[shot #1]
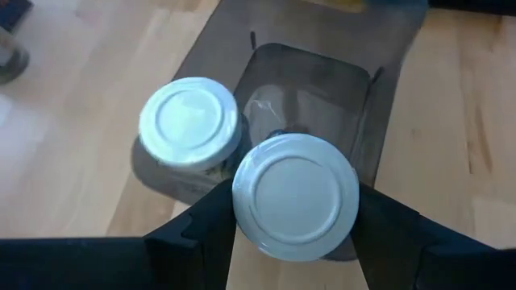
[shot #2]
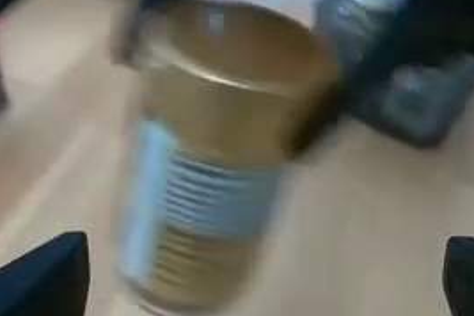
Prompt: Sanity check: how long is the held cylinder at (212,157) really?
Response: About 0.114 meters.

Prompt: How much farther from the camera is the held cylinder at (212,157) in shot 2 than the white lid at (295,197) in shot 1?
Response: 0.077 meters.

